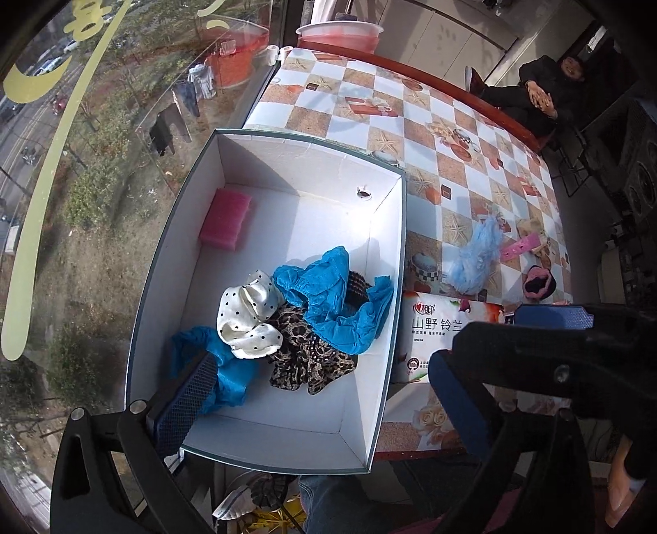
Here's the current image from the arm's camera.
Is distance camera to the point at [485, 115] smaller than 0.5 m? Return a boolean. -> False
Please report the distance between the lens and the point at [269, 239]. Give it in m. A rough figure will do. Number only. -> 0.29
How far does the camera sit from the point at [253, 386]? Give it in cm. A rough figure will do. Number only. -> 25
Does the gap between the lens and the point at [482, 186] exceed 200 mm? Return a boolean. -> True
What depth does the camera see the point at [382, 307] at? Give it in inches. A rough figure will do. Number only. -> 8
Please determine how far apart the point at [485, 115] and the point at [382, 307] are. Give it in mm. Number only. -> 993
